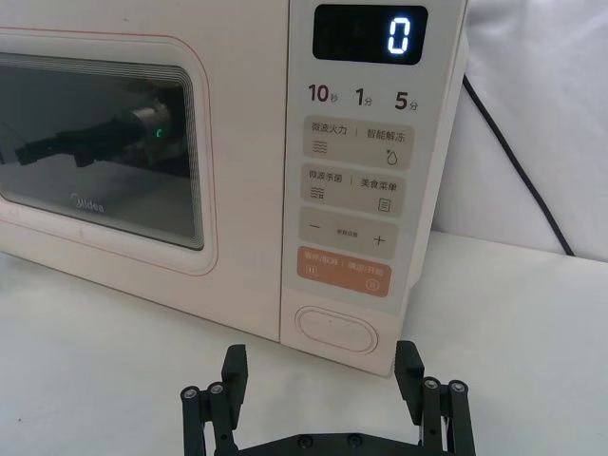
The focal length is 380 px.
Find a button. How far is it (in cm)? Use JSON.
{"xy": [335, 332], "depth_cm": 25.1}
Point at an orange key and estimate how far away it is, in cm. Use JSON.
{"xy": [344, 272], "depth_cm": 22.8}
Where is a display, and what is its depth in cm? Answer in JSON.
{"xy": [370, 33], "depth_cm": 17.2}
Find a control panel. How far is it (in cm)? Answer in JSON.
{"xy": [356, 180], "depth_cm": 20.3}
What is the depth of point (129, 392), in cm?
24.7
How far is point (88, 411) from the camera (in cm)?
23.3
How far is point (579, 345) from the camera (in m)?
0.306
